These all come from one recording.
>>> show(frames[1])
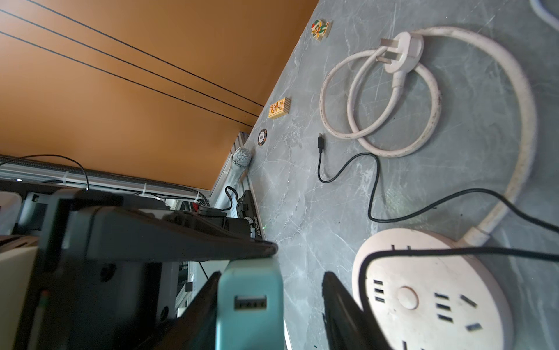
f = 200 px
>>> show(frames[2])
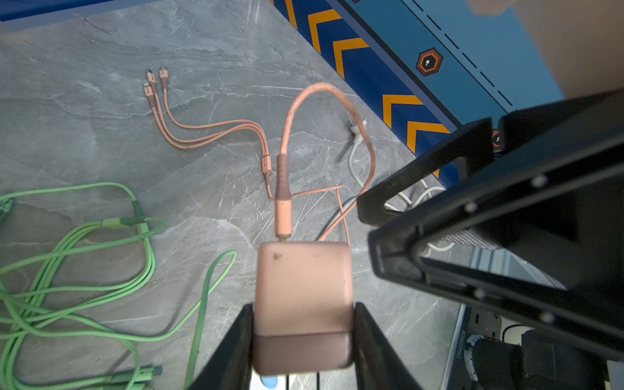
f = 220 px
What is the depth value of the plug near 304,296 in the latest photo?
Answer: 8.7 centimeters
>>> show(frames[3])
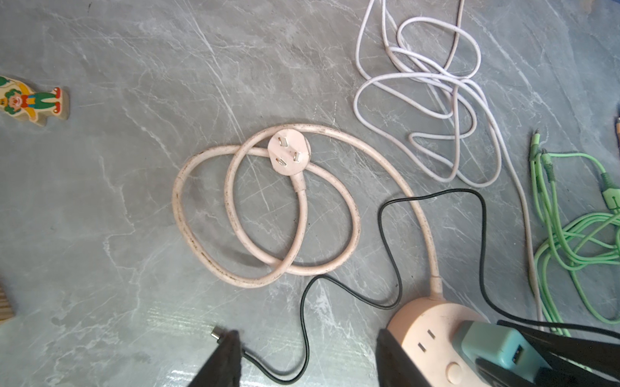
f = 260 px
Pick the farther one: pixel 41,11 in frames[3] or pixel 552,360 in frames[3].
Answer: pixel 41,11 in frames[3]
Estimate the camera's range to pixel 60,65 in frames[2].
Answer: 27.2 centimeters
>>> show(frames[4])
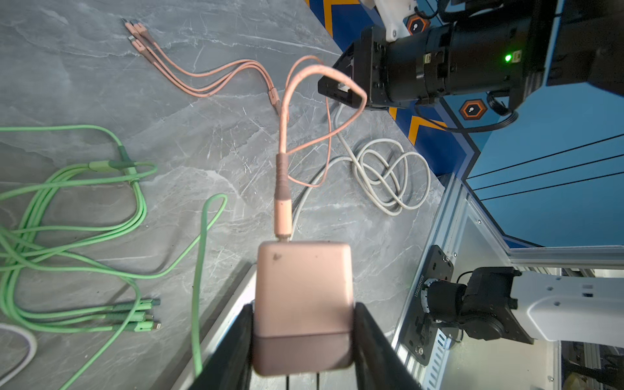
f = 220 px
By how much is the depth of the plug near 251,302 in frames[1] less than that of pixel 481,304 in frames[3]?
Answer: 17.8 centimeters
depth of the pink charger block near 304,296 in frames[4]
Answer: 8.6 centimeters
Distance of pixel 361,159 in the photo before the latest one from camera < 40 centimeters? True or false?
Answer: true
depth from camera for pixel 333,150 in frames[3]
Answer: 25.3 centimeters
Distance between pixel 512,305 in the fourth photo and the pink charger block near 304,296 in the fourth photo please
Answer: 34.4 centimeters
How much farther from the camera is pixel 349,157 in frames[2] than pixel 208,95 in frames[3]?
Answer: 14.1 centimeters
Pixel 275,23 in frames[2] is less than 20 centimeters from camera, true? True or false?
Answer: false
